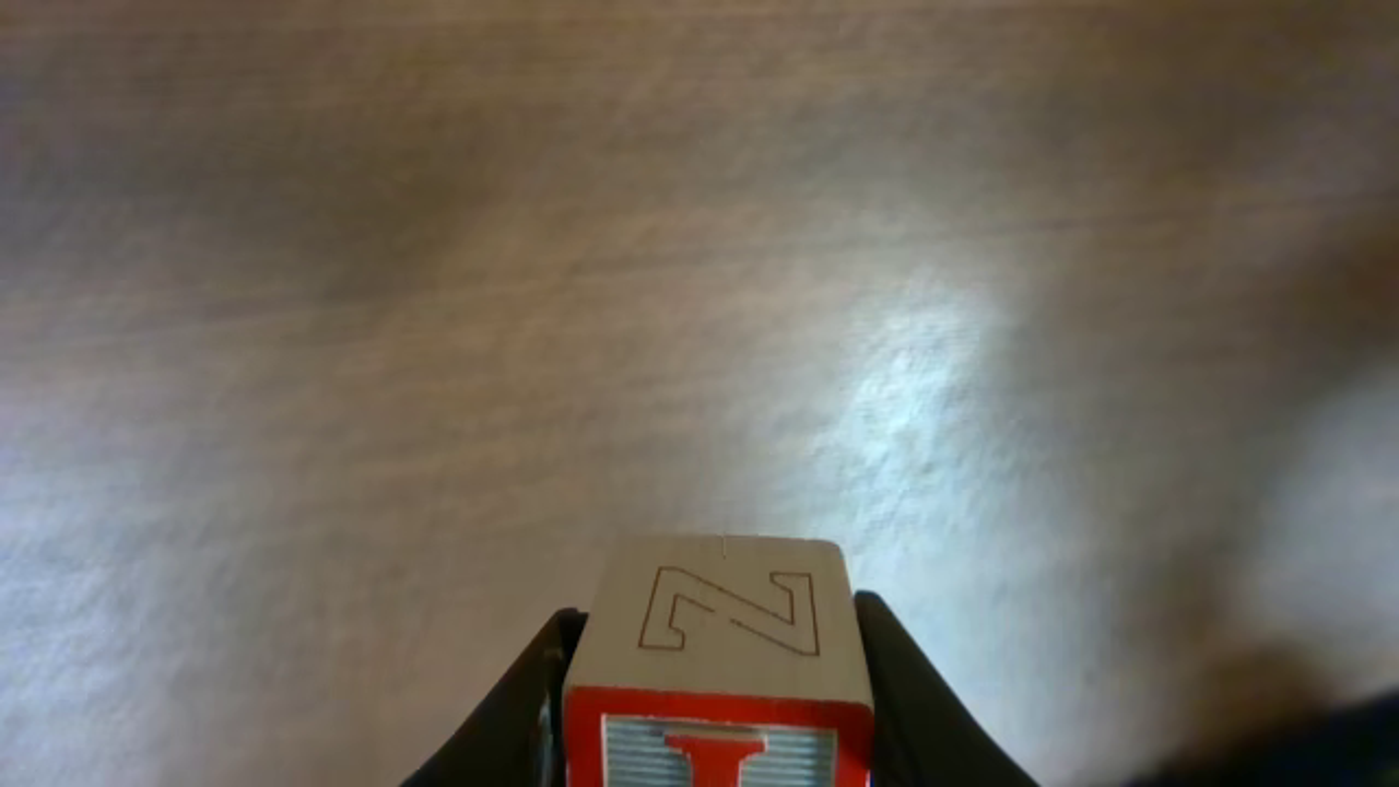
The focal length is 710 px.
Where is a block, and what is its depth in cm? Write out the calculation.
Pixel: (715, 685)
Opposite edges: (573, 661), (864, 661)
Size in the image = 864 - 573 = 291 px
Physical size ≈ 3.0 cm
Distance = focal length · physical size / size in the image = 710 · 3.0 / 291 = 7.3 cm
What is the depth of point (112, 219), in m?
0.112
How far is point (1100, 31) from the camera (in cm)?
14.1
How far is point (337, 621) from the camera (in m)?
0.156
